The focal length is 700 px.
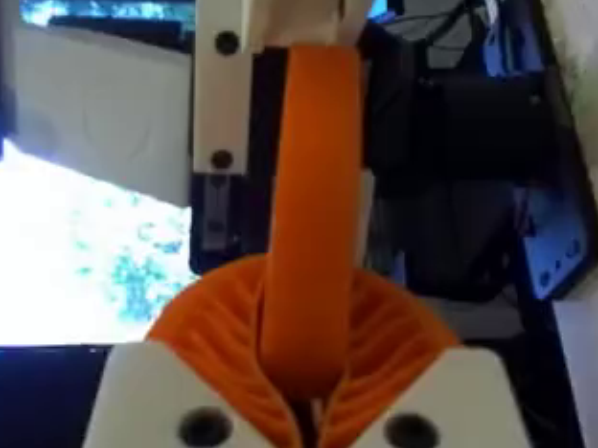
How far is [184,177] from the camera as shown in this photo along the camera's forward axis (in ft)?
0.89

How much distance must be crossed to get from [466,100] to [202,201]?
0.19 meters

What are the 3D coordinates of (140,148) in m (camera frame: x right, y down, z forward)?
(-0.063, -0.030, 0.277)

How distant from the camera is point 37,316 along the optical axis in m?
2.44

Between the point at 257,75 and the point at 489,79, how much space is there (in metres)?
0.22

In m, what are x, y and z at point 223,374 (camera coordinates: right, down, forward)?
(-0.014, 0.027, 0.127)

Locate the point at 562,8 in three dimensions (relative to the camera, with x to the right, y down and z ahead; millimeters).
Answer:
(150, -123, 403)

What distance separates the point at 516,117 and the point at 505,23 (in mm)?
98

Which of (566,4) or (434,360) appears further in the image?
(566,4)

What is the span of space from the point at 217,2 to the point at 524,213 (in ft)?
0.87

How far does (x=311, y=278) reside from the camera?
0.13 meters

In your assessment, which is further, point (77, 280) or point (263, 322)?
point (77, 280)

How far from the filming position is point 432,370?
0.13 m

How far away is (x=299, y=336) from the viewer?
0.431 feet

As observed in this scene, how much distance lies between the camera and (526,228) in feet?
1.39

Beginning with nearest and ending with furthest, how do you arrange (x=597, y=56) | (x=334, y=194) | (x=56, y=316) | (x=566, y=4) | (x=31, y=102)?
1. (x=334, y=194)
2. (x=31, y=102)
3. (x=597, y=56)
4. (x=566, y=4)
5. (x=56, y=316)

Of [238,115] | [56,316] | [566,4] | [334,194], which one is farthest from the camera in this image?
[56,316]

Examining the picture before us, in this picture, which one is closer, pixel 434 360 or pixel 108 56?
pixel 434 360

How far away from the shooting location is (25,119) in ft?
0.96

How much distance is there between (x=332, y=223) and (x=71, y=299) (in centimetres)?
250.5

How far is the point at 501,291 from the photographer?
1771 mm

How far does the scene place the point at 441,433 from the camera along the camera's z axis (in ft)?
0.37

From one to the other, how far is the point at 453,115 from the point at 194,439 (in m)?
0.31
